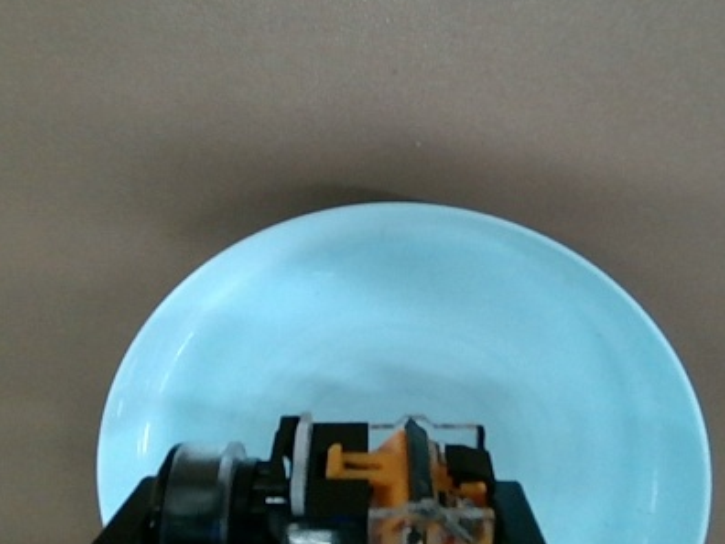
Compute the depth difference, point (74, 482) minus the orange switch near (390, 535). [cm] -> ~11.3 cm
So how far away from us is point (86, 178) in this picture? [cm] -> ~21.6 cm
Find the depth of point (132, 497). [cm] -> ~14.5 cm
